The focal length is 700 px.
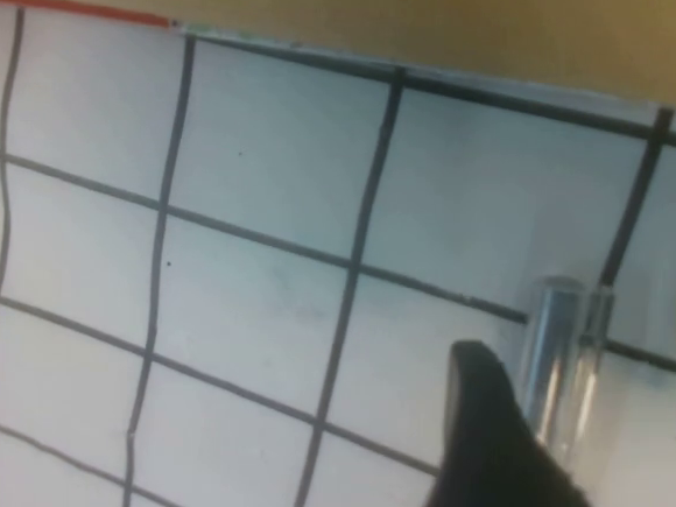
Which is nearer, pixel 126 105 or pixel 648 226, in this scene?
pixel 648 226

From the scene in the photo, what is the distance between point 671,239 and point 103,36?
5.09 inches

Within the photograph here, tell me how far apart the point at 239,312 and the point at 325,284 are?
0.024 m

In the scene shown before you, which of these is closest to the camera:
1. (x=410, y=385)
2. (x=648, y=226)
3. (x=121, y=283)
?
(x=648, y=226)

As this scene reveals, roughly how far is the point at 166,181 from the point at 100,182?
19mm

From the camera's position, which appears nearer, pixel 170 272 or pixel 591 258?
pixel 591 258

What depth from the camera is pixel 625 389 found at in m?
0.141

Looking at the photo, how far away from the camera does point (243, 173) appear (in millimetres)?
159

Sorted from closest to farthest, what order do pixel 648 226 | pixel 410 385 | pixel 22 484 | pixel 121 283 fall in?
pixel 648 226 < pixel 410 385 < pixel 121 283 < pixel 22 484

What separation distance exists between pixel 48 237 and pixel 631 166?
14.0 cm

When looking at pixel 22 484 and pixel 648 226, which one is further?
pixel 22 484

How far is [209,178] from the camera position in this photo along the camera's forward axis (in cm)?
16.2

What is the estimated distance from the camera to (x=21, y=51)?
0.173 metres

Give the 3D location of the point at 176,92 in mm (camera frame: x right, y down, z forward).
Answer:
(-37, -37, 160)

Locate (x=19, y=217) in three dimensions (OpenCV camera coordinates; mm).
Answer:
(-84, -10, 186)

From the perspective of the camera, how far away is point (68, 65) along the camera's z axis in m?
0.169

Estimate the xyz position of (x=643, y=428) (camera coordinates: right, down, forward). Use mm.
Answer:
(60, 35, 141)

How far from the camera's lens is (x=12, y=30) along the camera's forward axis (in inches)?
6.82

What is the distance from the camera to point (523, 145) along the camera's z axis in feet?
0.445

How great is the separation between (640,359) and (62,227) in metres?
0.139

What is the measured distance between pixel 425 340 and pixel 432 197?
3.1 centimetres

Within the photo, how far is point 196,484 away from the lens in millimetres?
184

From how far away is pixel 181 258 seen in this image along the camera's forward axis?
0.170 m
